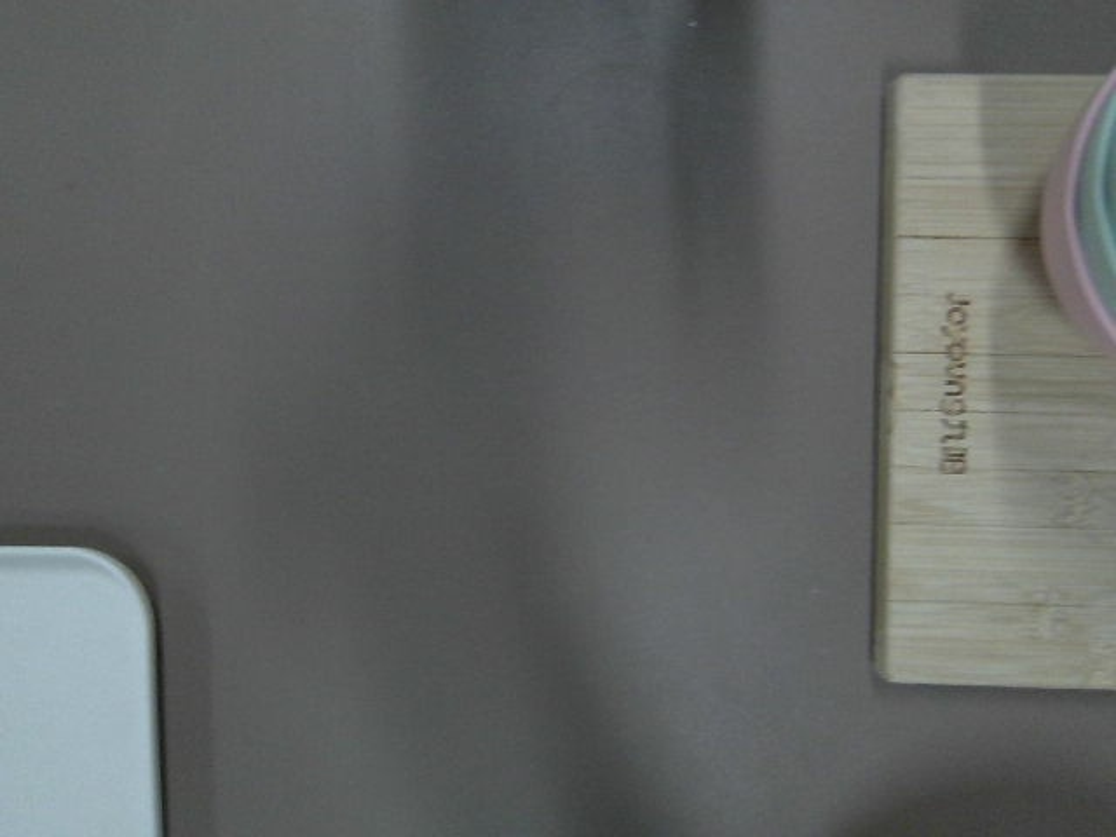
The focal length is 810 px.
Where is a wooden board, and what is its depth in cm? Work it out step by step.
Location: (998, 396)
Edges: (995, 77), (995, 684)
Size in the image = 684 - 77 = 607 px
Actual size: about 23.7 cm
Distance = focal length * actual size / size in the image = 810 * 23.7 / 607 = 31.6 cm
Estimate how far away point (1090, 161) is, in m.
0.246
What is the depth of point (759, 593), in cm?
33.6
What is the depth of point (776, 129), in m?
0.329
